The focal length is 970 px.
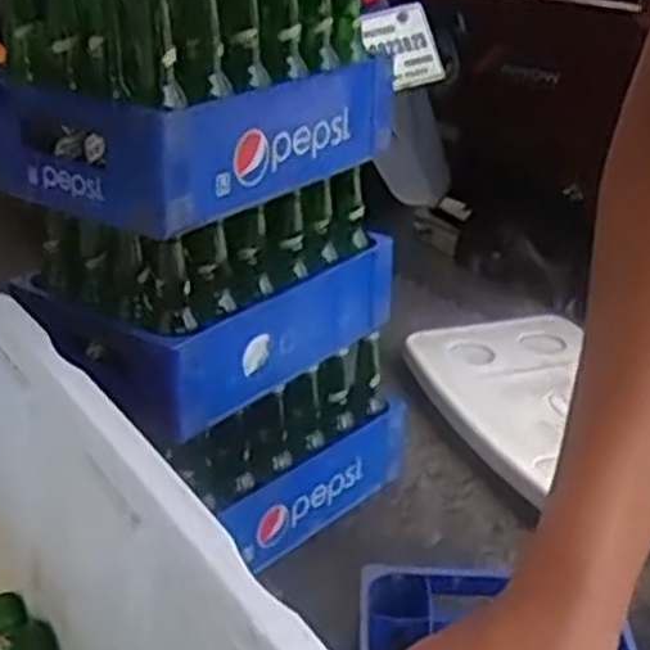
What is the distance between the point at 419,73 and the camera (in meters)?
1.661

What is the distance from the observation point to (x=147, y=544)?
0.743 metres

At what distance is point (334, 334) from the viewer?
1.191 meters

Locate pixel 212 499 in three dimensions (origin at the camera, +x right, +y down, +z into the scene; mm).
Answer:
(-130, 202, 1123)

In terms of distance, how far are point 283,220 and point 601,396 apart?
0.765 metres

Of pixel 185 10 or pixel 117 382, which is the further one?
pixel 117 382

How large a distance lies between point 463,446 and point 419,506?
0.182 m

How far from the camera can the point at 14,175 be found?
995 millimetres

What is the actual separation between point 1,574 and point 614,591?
773 mm

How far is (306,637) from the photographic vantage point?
0.581 meters

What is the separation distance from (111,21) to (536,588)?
2.237 ft

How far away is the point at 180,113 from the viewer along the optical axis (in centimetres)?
89.8

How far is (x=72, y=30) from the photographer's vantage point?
0.919 metres

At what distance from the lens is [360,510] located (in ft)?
4.250

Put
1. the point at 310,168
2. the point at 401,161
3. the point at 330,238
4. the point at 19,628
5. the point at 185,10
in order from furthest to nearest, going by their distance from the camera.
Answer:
the point at 401,161
the point at 330,238
the point at 310,168
the point at 19,628
the point at 185,10

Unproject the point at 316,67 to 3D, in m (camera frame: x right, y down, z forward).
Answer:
(-0.009, -0.278, 1.059)

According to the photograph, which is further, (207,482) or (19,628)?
(207,482)

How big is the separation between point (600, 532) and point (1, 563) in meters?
0.768

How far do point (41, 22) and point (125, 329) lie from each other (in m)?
0.310

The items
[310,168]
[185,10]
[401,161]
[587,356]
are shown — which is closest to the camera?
[587,356]

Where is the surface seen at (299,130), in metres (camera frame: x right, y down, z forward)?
(-0.027, -0.205, 1.034)

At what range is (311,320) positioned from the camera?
114.1 cm

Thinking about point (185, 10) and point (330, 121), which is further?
point (330, 121)
